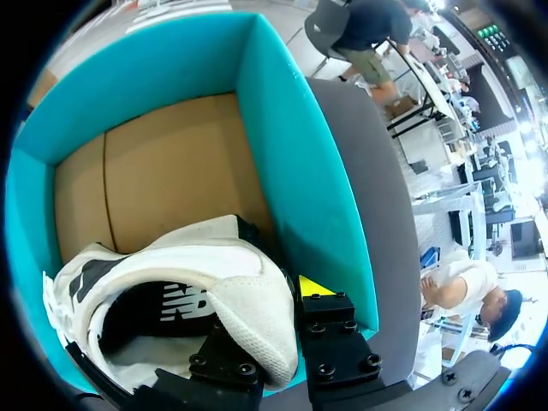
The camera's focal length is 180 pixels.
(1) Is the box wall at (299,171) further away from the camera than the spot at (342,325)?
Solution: Yes.
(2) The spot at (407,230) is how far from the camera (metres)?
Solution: The depth is 0.324 m.
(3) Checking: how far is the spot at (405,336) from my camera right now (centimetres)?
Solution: Roughly 31.3 cm from the viewpoint.
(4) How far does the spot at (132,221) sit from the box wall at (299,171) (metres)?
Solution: Roughly 0.197 m in a straight line.
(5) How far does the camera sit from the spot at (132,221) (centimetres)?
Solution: It's 15.6 cm away.
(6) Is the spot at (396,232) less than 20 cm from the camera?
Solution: No.
